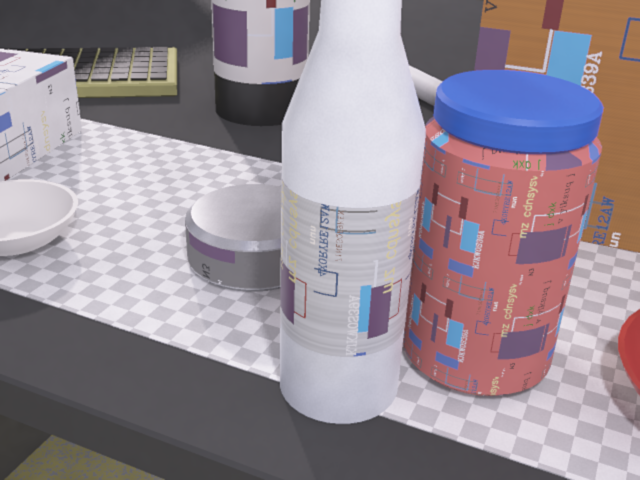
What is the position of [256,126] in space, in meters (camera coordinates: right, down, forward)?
(-0.058, -0.104, 0.691)

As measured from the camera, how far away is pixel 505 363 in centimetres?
36.2

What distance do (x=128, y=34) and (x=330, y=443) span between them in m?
0.741

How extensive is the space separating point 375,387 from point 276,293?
11.8cm

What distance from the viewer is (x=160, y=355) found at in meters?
0.399

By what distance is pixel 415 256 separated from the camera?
370 mm

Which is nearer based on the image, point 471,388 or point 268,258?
point 471,388

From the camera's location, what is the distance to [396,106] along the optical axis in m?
0.292

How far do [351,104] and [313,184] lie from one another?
3.6 cm

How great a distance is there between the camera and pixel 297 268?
327 millimetres

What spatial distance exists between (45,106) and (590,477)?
484 mm

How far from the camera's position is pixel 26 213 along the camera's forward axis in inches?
20.38

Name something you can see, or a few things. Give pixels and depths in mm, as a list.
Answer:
- can (237,237): 439 mm

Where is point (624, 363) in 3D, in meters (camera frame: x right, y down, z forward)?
(0.145, 0.059, 0.360)

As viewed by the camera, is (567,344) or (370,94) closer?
(370,94)

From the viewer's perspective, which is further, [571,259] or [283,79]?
[283,79]

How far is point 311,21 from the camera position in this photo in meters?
1.043

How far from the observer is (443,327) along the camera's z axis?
363 millimetres
